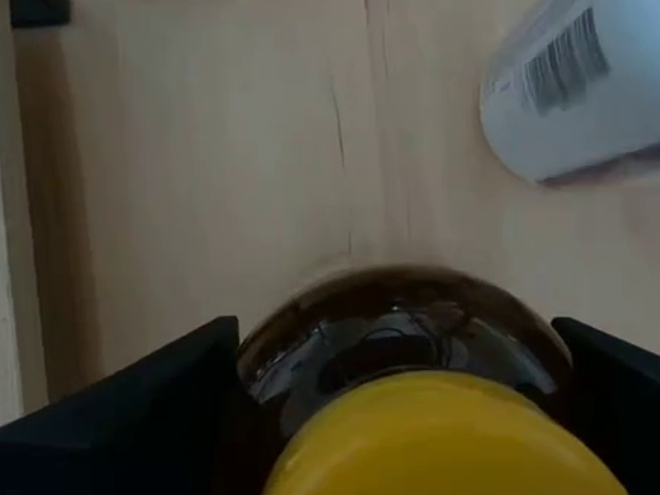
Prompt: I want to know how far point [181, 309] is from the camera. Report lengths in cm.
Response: about 19.0 cm

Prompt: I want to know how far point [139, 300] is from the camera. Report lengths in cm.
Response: about 19.1 cm

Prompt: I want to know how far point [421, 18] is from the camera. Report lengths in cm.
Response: about 18.6 cm

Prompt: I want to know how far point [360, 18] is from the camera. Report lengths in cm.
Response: about 18.7 cm

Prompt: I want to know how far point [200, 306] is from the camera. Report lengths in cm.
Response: about 19.0 cm

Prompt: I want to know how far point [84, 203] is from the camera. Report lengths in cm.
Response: about 19.2 cm

